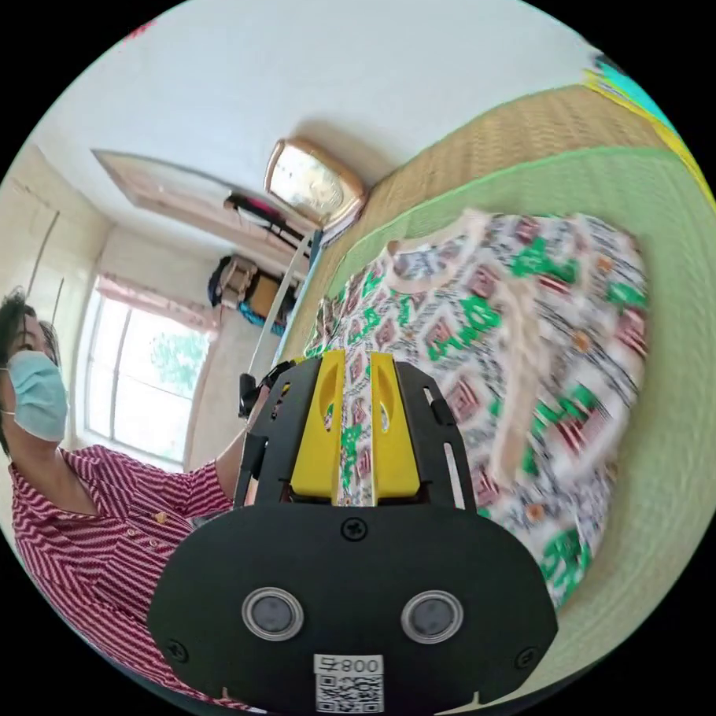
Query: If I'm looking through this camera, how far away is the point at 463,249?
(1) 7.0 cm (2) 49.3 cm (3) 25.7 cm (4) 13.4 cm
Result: 3
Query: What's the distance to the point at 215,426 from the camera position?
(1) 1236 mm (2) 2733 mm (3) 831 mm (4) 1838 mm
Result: 2
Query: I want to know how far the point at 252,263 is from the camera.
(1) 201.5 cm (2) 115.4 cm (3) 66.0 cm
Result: 1
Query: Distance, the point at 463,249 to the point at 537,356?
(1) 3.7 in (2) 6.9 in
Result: 2
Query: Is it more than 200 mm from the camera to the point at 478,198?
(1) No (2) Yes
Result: 2
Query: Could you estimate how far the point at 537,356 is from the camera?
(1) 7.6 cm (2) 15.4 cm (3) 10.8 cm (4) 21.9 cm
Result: 2
